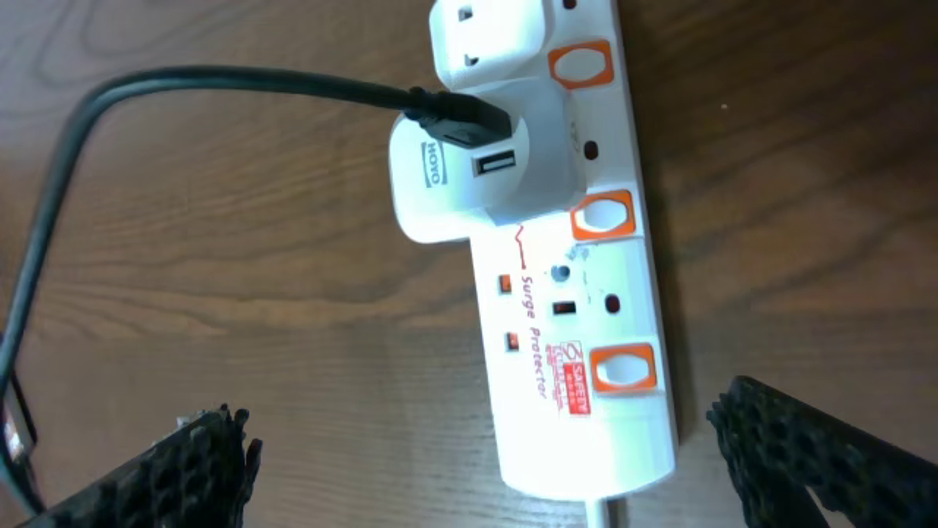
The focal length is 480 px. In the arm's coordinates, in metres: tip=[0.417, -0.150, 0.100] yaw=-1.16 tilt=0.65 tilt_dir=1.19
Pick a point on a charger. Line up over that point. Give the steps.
Charger: pixel (466, 189)
Where the gripper would land: (575, 364)
Error right in the image ≈ -0.026 m
Error up in the image ≈ 0.058 m
Image right, in the arm's axes = (cos(yaw), sin(yaw)) = (cos(-1.16), sin(-1.16)) = (0.399, -0.917)
Image up, in the arm's axes = (-sin(yaw), cos(yaw)) = (0.917, 0.399)
Move = error right × image right + error up × image up = -0.026 × (0.399, -0.917) + 0.058 × (0.917, 0.399) = (0.043, 0.047) m
New position = tip + move = (0.417, -0.150) + (0.043, 0.047) = (0.460, -0.103) m
Distance to move = √(0.043² + 0.047²) = 0.064 m
Lined up already (within 0.02 m)? 0.064 ≥ 0.02, so no
